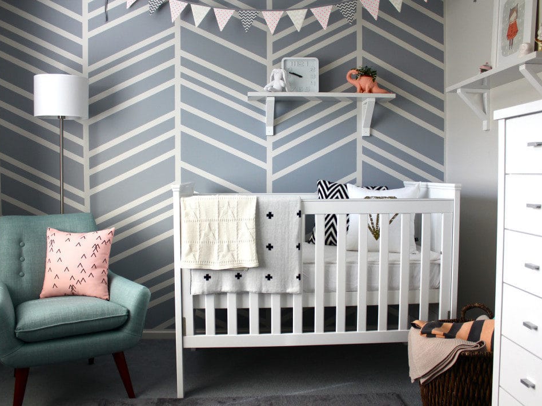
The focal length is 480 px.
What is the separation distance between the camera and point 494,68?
6.79 feet

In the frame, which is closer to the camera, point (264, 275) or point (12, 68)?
point (264, 275)

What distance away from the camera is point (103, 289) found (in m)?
2.13

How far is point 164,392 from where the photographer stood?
2.06 meters

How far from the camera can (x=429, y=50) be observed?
2.80 m

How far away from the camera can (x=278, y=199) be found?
198 centimetres

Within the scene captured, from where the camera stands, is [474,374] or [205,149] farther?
[205,149]

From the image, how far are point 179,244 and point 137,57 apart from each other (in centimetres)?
124

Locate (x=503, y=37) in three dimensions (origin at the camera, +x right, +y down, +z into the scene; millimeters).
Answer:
(1043, -744, 2174)

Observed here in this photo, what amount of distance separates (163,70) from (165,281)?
1.18m

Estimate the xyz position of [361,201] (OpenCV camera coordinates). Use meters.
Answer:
(0.38, -0.01, 2.02)

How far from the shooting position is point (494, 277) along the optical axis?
7.73 feet

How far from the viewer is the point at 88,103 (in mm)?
2635

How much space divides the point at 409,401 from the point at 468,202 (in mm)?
1132

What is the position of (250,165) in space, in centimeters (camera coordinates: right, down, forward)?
(-12, -21, 274)

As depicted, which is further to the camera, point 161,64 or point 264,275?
point 161,64

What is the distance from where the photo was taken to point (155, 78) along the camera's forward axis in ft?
8.78

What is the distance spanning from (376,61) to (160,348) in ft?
6.54

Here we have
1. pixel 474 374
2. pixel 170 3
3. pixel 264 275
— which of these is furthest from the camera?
pixel 170 3

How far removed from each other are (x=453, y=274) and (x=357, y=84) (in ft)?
3.76

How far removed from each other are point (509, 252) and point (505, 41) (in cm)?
119

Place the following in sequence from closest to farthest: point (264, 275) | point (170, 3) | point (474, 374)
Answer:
point (474, 374), point (264, 275), point (170, 3)

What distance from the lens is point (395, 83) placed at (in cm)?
279
